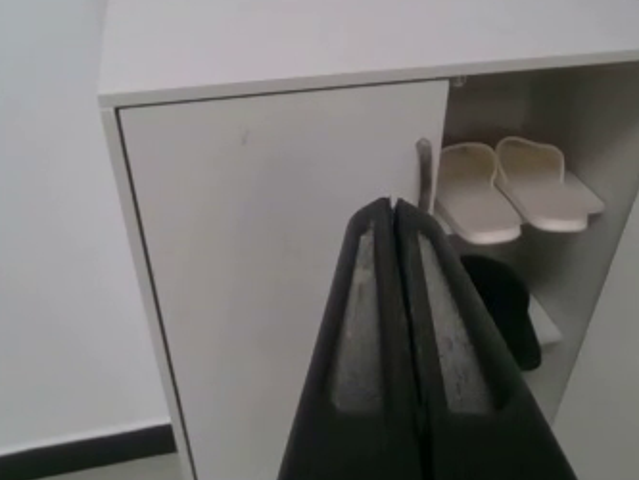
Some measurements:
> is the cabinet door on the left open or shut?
it's shut
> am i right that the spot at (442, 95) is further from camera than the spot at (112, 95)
yes
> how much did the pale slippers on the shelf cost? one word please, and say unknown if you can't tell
unknown
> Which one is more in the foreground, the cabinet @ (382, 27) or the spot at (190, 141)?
the spot at (190, 141)
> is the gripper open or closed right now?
the gripper is closed, with its two fingertips together.
